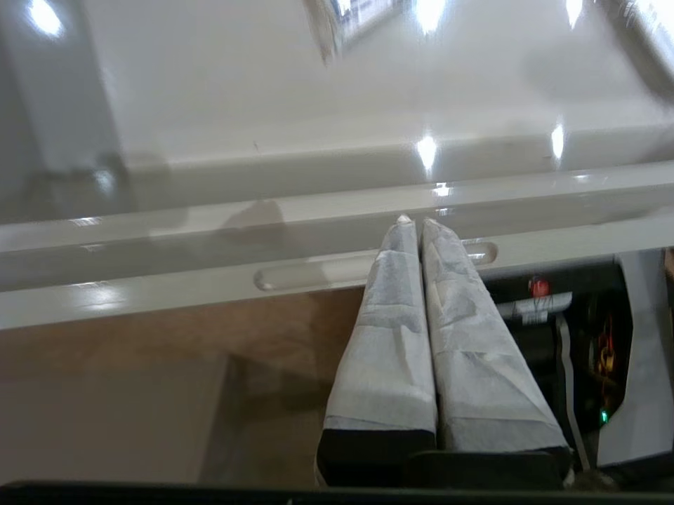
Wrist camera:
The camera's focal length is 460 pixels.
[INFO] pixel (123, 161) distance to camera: 370 millimetres
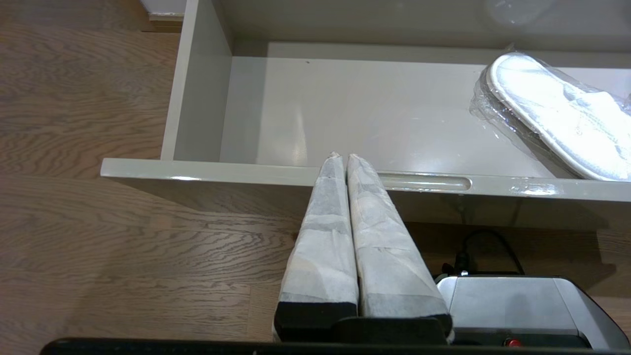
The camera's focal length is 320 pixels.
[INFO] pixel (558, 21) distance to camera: 477 millimetres
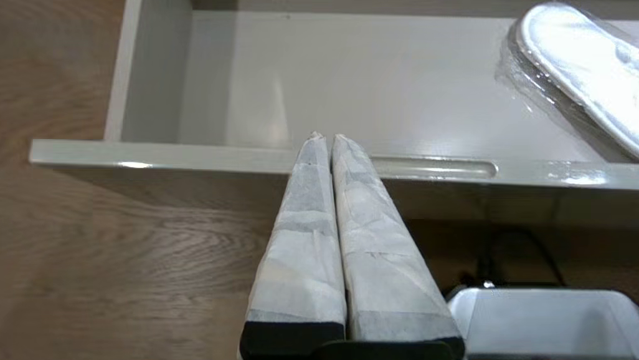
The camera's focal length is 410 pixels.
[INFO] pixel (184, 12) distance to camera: 503 millimetres
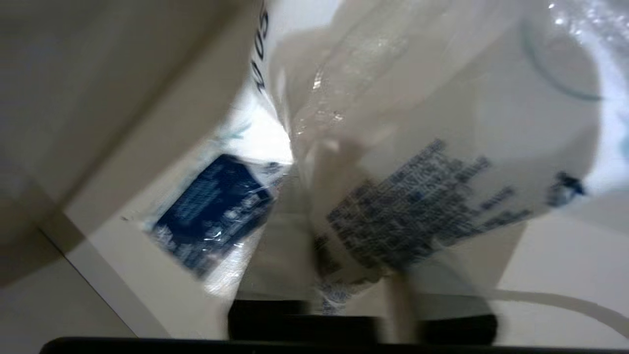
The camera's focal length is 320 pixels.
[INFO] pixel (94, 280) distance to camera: 304 millimetres
